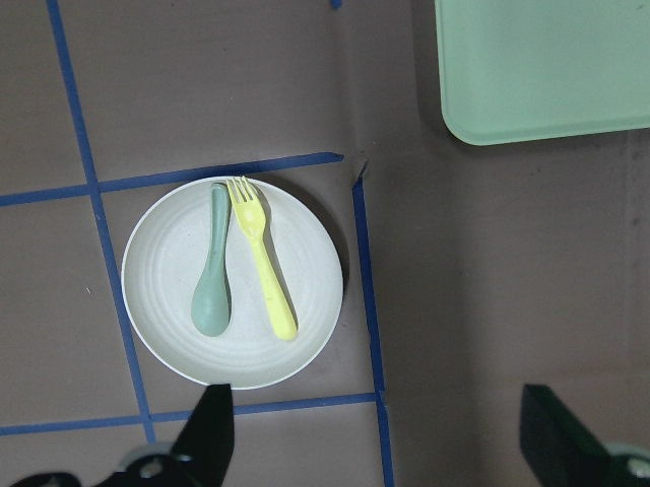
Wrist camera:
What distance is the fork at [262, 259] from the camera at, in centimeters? 43.0 centimeters.
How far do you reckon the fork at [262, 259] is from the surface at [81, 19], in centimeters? 25.5 centimeters.
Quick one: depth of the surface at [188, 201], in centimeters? 42.6 centimeters.
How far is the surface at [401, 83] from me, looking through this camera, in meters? 0.408 meters.
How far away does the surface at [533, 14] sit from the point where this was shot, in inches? 15.4 inches.
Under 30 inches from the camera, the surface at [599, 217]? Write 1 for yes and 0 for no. 1
